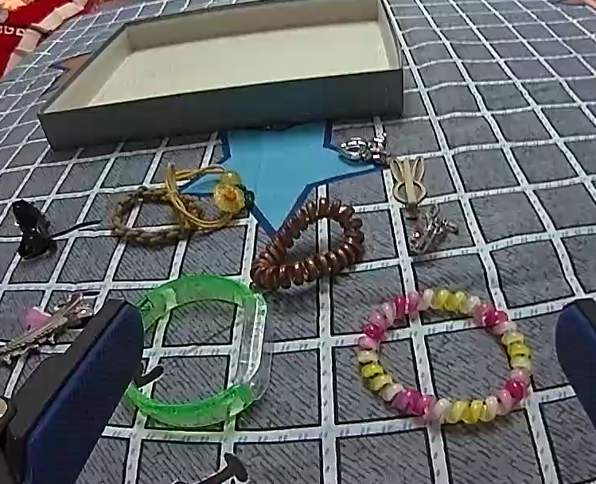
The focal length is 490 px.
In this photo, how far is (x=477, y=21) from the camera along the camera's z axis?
0.447 m

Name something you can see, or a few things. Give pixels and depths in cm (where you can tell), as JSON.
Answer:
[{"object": "empty teal tray", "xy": [218, 104], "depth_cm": 33.4}, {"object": "brown coil band", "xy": [309, 243]}, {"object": "silver hair clip", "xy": [43, 331], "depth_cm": 22.9}, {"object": "yellow cord", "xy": [185, 209]}, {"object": "green bangle", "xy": [202, 350]}]

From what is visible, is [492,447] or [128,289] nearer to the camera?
[492,447]

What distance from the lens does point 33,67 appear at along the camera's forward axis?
0.555m

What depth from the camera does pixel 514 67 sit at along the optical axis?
361mm

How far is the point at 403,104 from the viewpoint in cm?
34.0

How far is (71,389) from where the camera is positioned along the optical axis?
80 millimetres

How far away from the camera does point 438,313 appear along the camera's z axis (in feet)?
0.691

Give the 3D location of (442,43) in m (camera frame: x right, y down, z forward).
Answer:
(0.132, -0.181, 0.409)

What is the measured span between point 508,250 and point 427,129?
0.120m

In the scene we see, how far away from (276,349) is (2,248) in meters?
0.209

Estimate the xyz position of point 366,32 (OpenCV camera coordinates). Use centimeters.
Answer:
(6.6, -20.7, 44.9)

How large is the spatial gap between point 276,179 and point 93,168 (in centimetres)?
14.7

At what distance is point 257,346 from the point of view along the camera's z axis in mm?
199

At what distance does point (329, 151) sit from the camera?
31.3cm

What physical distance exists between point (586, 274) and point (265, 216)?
173 mm

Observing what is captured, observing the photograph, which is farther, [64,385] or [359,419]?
[359,419]

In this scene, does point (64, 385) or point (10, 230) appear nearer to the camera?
point (64, 385)
